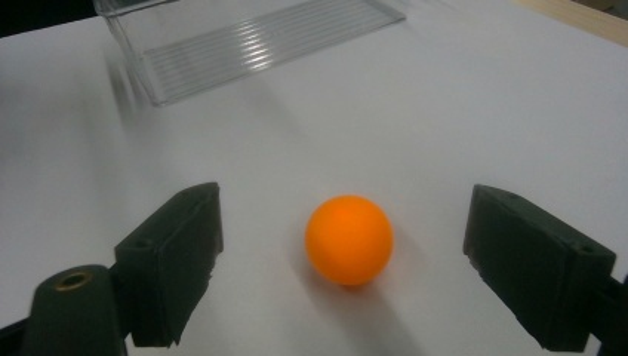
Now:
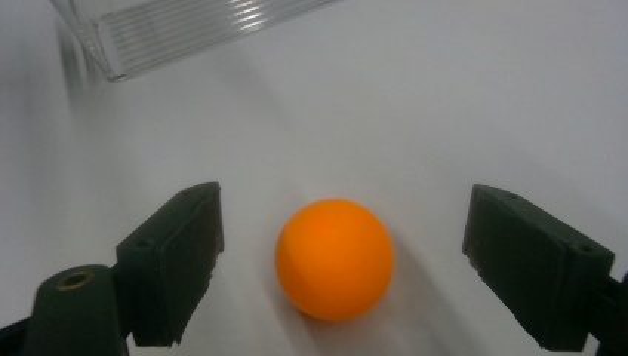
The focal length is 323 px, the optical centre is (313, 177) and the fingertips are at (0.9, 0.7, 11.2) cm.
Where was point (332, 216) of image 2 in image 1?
[347, 208]
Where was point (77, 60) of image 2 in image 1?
[125, 88]
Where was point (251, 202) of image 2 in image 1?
[277, 203]
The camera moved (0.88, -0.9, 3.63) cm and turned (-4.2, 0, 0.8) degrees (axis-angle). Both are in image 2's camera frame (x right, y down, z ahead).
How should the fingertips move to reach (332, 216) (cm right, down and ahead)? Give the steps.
In image 1: (347, 208)
Lens distortion: small
With the camera's turn undone = (347, 208) rotated by (4.2, 0, -0.8) degrees = (347, 184)
Parallax in y = 184 - 216 = -32 px
Pixels from centre = 184 - 177 = 7 px
Depth = (focal length * move down - pixels from centre * move ahead) / parallax = (323 * (-0.9) - 7 * 3.63) / (-32) = (-290.7 - 25.41) / (-32) = -316.11 / (-32) = 9.9 cm
Right of the camera = (x - centre x) * depth / focal length = (332 - 313) * 9.9 / 323 = 0.6 cm
Down from the camera = (y - centre y) * depth / focal length = (216 - 177) * 9.9 / 323 = 1.2 cm
From the fingertips = (right, down, depth) - fingertips = (0.6, 1.2, 9.9) - (0.9, 0.7, 11.2) = (-0.3, 0.5, -1.3) cm
Between the fingers? yes
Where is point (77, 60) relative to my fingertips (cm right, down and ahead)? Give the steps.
In image 1: (125, 88)
Lens distortion: small
With the camera's turn undone = (125, 88) rotated by (4.2, 0, -0.8) degrees = (119, 65)
Parallax in x = 119 - 77 = 42 px
Pixels from centre = 119 - 313 = -194 px
Depth = (focal length * move right - pixels from centre * move ahead) / parallax = (323 * 0.88 - (-194) * 3.63) / 42 = (284.24 - (-704.22)) / 42 = 988.46 / 42 = 23.5 cm
Right of the camera ≈ -17.3 cm
Down from the camera ≈ -8.7 cm
From the fingertips = (right, down, depth) - fingertips = (-17.3, -8.7, 23.5) - (0.9, 0.7, 11.2) = (-18.2, -9.4, 12.3) cm
Between the fingers? no
